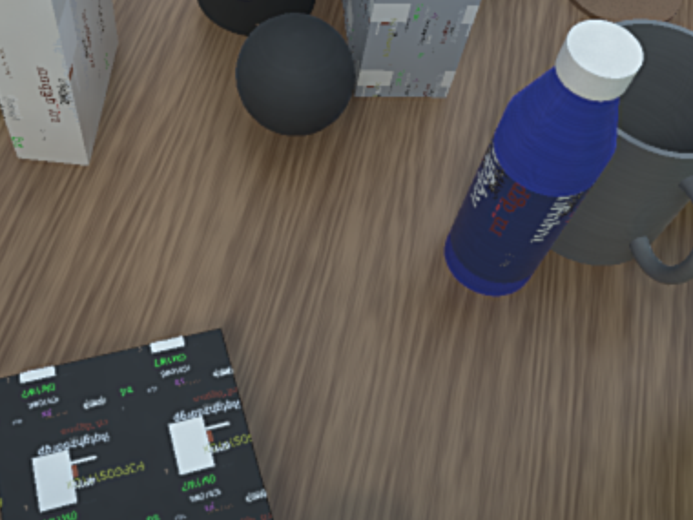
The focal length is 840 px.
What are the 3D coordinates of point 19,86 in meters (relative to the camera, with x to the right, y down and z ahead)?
(-0.160, -0.085, 0.409)

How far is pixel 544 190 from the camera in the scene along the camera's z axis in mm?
371

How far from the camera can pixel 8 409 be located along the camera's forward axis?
35.7 cm

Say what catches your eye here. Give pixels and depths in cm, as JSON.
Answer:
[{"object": "box", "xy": [123, 469], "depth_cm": 35.1}]

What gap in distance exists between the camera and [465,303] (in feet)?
1.48

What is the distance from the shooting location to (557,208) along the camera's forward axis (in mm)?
384

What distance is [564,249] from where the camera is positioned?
47.0cm

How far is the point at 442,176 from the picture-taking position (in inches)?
19.38

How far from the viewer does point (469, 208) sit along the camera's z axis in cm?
42.0

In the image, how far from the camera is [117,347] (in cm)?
41.4
